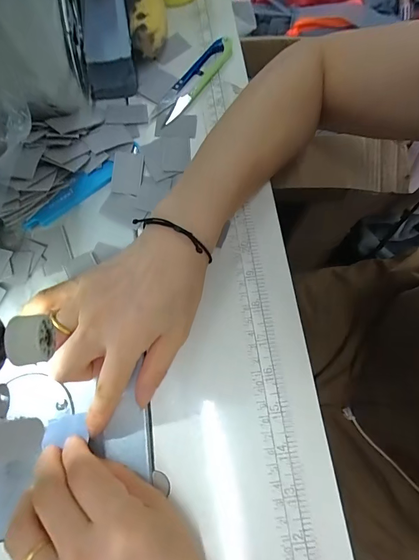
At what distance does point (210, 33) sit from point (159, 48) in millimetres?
64

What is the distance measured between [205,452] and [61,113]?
0.299 metres

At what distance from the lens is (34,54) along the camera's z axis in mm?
242

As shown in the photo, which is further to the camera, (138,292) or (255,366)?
(255,366)

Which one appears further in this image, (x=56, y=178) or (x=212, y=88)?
(x=212, y=88)

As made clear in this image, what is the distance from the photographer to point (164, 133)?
0.309 m

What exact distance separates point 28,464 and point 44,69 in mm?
290

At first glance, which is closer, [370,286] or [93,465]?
[93,465]

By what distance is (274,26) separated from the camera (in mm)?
487

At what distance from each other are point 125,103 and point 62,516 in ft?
1.079

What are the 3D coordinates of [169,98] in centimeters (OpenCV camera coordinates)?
(-3.9, -17.6, 31.9)

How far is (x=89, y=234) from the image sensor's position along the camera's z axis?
279mm

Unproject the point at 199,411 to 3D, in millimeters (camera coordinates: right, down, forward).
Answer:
(-7, 94, 235)

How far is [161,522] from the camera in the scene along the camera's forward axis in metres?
0.189

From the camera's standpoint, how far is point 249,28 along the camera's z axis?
0.469 meters

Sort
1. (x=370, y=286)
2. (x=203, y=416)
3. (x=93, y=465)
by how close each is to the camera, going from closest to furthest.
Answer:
(x=93, y=465), (x=203, y=416), (x=370, y=286)

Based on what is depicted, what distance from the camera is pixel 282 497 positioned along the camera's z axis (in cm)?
21.9

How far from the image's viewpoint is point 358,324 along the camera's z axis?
17.53 inches

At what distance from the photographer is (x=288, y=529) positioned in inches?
8.43

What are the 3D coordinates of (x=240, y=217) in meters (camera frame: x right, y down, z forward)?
(0.027, -0.053, 0.282)

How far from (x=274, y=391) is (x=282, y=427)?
2.5 cm

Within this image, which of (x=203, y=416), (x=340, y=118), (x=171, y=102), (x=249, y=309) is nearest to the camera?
(x=203, y=416)

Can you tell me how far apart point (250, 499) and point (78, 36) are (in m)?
0.381
